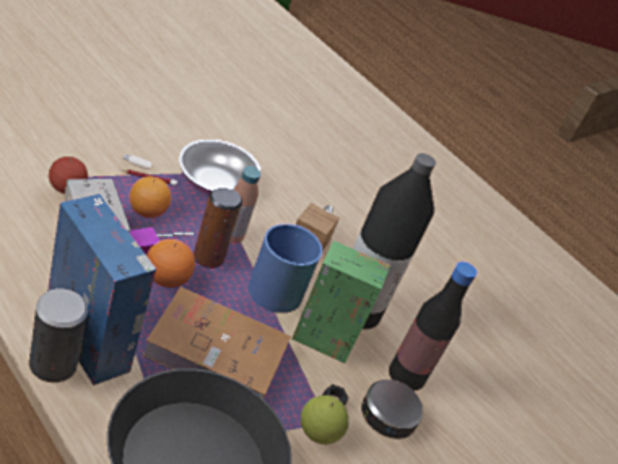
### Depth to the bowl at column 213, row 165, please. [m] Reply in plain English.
The depth is 1.63 m.

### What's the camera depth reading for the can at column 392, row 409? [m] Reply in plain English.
I'd say 1.28 m.

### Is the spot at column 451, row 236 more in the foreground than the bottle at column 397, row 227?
no

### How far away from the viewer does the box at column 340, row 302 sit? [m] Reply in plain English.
About 1.30 m.

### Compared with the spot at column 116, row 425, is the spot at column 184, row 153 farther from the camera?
yes

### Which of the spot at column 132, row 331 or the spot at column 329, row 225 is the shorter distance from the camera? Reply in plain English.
Pretty sure it's the spot at column 132, row 331.

